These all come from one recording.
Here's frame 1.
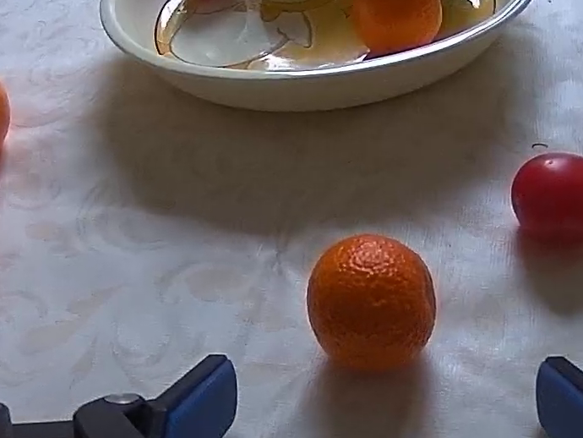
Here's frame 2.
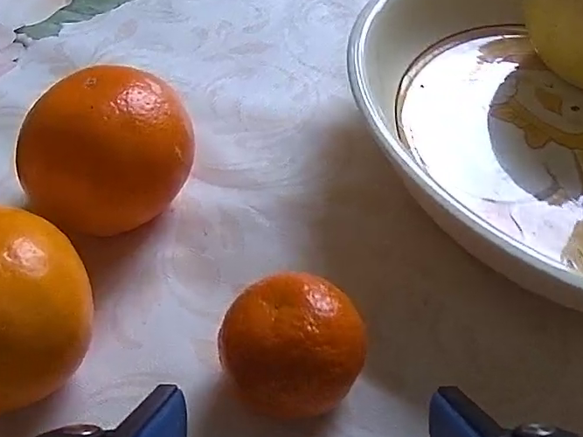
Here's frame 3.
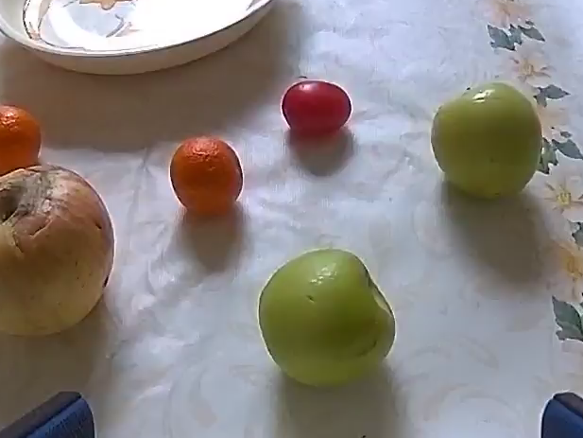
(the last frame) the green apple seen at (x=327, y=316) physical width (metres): 0.047
